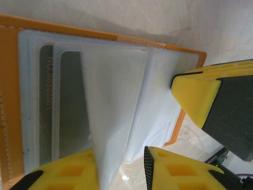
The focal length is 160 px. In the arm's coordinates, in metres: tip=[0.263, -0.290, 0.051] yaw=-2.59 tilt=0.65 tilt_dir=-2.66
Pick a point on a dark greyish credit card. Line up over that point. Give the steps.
Dark greyish credit card: pixel (47, 119)
Going straight down, the gripper lands at: (107, 135)
Offset right in the image: about -0.031 m
Offset up in the image: about 0.022 m
Image right, in the arm's axes = (cos(yaw), sin(yaw)) = (cos(-2.59), sin(-2.59)) = (-0.852, -0.524)
Image up, in the arm's axes = (-sin(yaw), cos(yaw)) = (0.524, -0.852)
Move = offset right * image right + offset up * image up = -0.031 * (-0.852, -0.524) + 0.022 * (0.524, -0.852) = (0.038, -0.002) m
Goal = tip + move = (0.263, -0.290) + (0.038, -0.002) = (0.301, -0.292) m
Distance to move = sqrt(0.038^2 + (-0.002)^2) = 0.038 m
Lined up before the move (within 0.02 m)? 0.038 >= 0.02, so no
